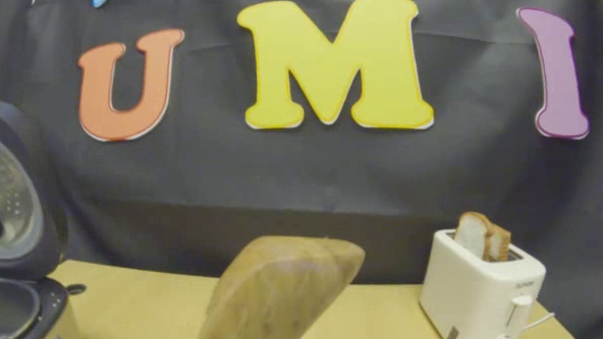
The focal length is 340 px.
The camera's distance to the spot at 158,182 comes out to 70.3 centimetres.
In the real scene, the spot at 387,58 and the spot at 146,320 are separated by 68.9 centimetres, point to point.
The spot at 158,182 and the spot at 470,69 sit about 71.3 centimetres from each other.
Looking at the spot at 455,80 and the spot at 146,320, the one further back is the spot at 455,80.
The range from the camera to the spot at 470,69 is 56.1 centimetres.
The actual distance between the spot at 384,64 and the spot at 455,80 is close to 14.0 centimetres.
